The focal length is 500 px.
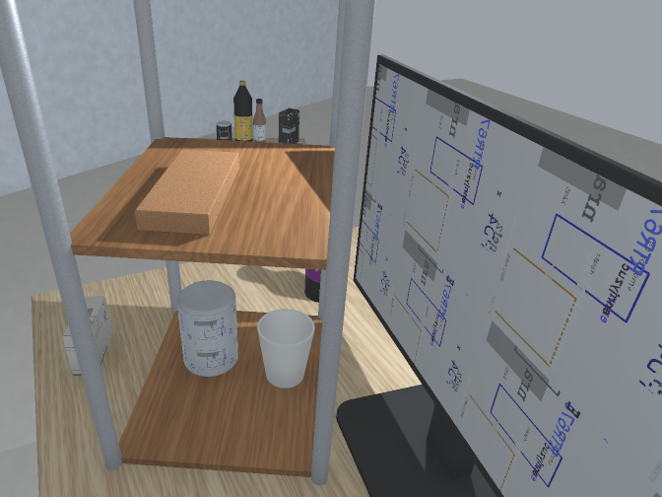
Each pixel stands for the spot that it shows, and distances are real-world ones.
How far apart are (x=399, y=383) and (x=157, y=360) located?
1.093 ft

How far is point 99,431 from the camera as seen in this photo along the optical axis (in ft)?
1.685

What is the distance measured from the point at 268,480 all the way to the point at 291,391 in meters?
0.122

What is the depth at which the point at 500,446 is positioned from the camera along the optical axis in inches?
17.71

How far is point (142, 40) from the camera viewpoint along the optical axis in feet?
1.876

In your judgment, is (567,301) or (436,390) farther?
(436,390)

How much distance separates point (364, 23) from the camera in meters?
0.313

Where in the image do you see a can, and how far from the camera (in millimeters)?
(208, 327), 616 millimeters

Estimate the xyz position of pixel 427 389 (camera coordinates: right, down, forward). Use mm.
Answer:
(106, 156, 567)

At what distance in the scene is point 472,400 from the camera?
0.483 metres

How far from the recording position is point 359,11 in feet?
1.015

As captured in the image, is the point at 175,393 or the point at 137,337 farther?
the point at 137,337

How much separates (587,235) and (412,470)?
35.4 centimetres

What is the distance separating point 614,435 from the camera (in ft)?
1.095

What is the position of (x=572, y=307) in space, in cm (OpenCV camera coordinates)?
(16.3, 4.0, 35.3)

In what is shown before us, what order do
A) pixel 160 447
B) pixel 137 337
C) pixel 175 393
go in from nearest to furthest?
pixel 160 447 → pixel 175 393 → pixel 137 337

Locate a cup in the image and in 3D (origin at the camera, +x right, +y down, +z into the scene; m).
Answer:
(287, 357), at (-0.054, 0.134, 0.618)

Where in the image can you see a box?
(189, 193)

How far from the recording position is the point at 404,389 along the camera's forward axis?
672 mm

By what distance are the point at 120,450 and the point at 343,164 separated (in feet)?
1.402
